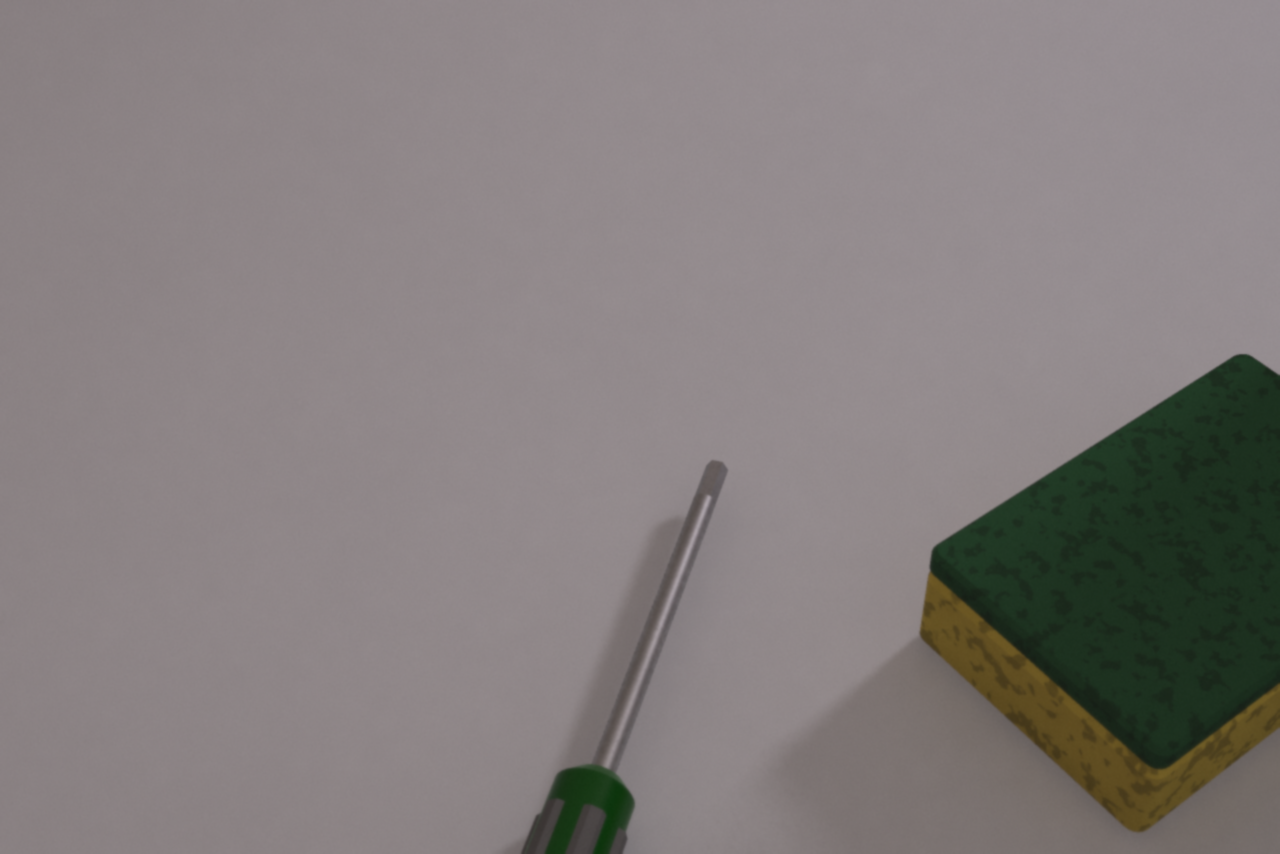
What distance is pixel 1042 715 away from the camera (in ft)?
1.033

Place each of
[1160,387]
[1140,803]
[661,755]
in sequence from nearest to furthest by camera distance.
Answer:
[1140,803] < [661,755] < [1160,387]

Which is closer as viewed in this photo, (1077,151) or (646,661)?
(646,661)

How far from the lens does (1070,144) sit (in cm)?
45.0

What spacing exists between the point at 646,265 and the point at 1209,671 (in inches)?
6.80

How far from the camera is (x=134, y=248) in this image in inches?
16.88

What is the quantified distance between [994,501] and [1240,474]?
5.2 cm

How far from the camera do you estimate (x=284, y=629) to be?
346 mm

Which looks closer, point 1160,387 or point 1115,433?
point 1115,433

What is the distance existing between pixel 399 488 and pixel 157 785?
8.2 cm

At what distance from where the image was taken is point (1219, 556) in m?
0.319

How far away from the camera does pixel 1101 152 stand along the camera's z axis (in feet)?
1.467

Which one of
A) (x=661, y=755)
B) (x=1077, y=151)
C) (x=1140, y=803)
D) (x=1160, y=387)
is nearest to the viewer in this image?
(x=1140, y=803)

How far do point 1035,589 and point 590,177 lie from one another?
0.589 ft

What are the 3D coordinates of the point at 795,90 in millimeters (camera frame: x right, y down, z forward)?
(41, -90, 469)

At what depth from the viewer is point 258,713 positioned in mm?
332

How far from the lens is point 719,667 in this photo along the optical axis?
13.29 inches

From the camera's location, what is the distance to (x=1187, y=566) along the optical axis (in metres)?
0.318

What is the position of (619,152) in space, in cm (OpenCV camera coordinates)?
(-0.5, -7.1, 45.1)

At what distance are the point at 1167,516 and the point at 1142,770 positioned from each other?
2.06 inches

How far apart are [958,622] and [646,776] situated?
0.210 ft

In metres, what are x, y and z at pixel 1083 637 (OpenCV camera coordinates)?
(0.078, 0.037, 0.307)
